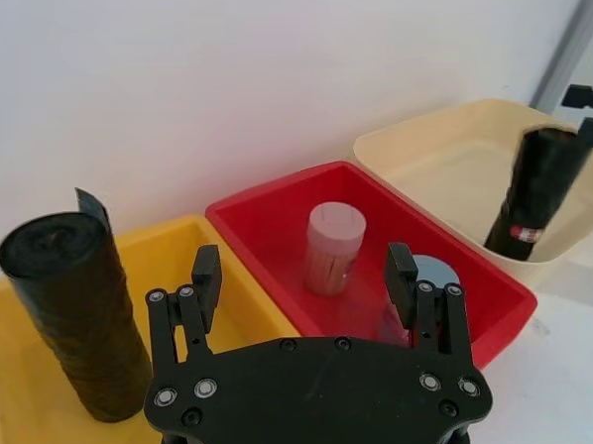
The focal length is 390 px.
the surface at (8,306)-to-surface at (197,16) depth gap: 45 mm
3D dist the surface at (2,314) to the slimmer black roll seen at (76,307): 146 mm
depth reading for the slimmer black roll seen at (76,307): 188 mm
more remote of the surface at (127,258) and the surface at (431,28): the surface at (431,28)
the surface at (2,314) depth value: 283 mm
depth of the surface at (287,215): 428 mm
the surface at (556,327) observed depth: 377 mm
